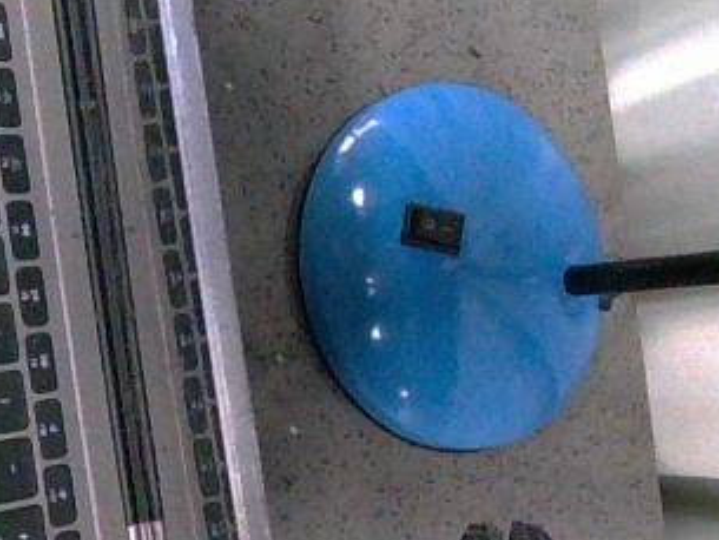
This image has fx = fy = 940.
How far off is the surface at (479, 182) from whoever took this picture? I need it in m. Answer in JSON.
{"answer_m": 0.348}
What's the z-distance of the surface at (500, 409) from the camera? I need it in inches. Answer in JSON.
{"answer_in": 13.7}
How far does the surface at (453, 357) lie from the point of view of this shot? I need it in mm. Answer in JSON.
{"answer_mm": 335}
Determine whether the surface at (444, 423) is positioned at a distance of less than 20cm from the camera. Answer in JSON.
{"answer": false}
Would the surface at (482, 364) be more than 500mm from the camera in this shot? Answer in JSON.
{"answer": false}
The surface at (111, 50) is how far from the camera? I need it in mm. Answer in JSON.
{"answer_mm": 299}
